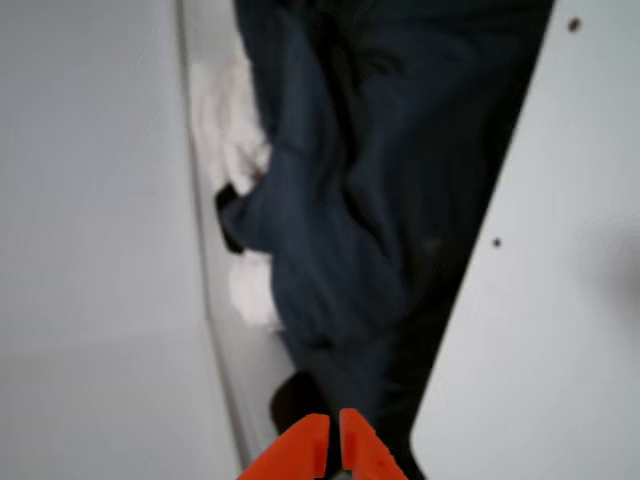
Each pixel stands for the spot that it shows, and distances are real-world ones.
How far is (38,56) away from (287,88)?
29.22 inches

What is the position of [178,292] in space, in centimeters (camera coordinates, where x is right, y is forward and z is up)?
(-51.3, 128.2, -17.4)

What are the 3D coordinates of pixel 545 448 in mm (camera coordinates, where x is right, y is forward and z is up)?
(187, 283, -167)

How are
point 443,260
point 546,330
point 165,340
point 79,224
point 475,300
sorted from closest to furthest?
point 546,330 → point 475,300 → point 443,260 → point 79,224 → point 165,340

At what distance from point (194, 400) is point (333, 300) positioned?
74.8cm

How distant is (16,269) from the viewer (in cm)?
105.0

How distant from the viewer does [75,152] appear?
3.224ft

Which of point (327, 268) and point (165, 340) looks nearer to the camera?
point (327, 268)

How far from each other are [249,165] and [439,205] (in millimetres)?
621

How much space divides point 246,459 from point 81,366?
0.654m

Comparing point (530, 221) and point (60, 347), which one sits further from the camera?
point (60, 347)

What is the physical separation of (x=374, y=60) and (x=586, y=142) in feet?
0.889

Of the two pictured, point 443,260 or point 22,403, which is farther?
point 22,403

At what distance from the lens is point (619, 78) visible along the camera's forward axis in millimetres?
209

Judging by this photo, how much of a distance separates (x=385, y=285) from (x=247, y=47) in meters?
0.619

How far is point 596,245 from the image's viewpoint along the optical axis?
23.3 cm

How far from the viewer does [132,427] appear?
1.001 metres

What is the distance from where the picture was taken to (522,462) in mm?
306

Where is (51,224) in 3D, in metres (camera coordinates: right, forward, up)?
(-0.793, 1.036, 0.061)

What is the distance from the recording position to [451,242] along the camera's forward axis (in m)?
0.436

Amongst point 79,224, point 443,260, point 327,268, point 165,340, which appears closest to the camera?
point 443,260

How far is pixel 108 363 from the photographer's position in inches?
46.04

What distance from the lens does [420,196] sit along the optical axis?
42.2cm
